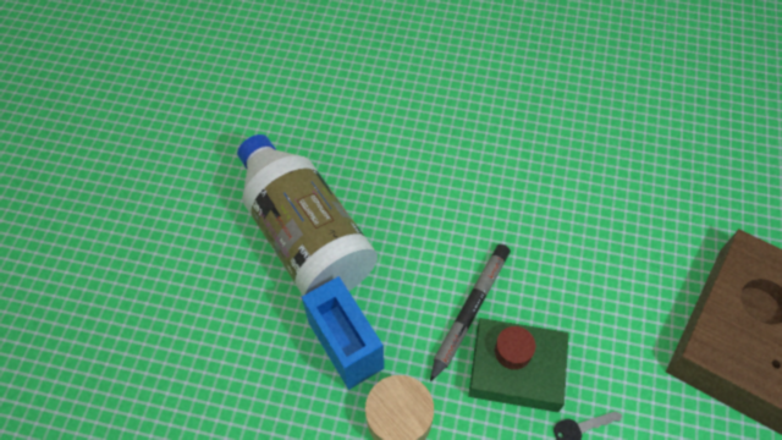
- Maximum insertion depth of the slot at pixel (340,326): 2 cm
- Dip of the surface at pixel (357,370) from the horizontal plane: 90°
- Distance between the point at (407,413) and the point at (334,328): 8 cm
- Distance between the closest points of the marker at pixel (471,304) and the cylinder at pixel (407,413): 1 cm
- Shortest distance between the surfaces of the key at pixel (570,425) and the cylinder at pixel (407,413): 9 cm
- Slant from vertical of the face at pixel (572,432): 90°
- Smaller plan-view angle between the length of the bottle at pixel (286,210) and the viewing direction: 33°
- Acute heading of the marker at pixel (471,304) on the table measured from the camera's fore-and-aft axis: 30°
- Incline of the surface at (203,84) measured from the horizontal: 0°
